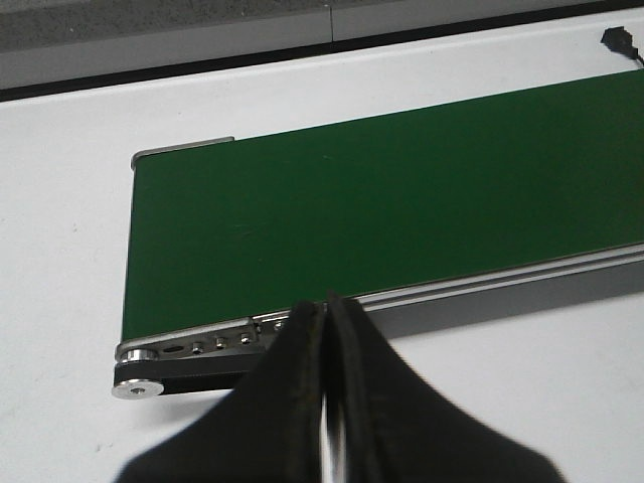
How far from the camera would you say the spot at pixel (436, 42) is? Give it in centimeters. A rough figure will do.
About 55 cm
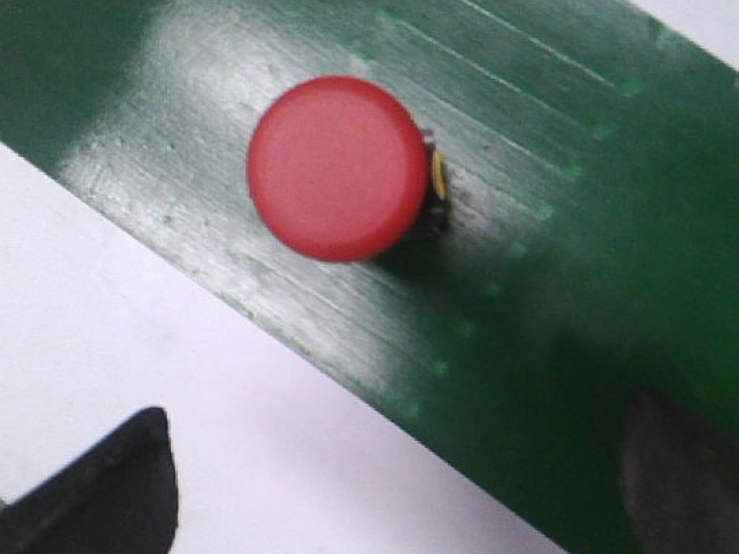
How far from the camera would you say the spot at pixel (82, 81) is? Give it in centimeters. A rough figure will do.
About 22 cm
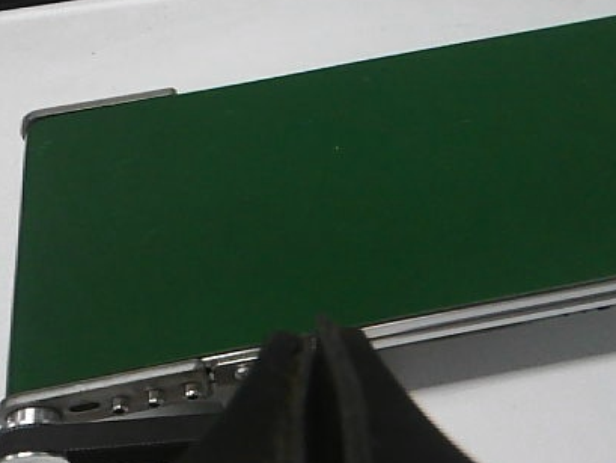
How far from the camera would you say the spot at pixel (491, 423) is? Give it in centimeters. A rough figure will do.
About 34 cm
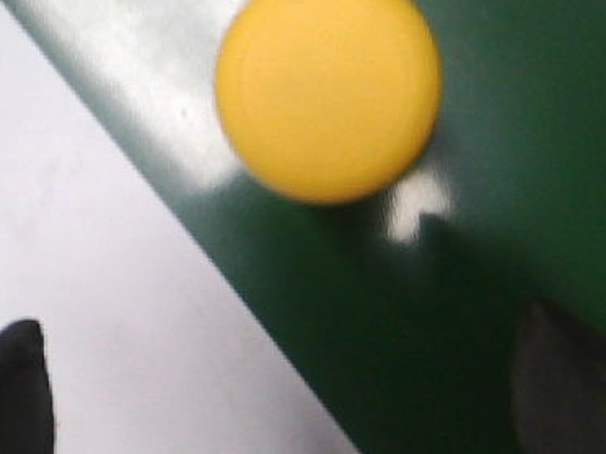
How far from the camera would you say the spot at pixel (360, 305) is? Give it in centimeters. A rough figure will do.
About 20 cm
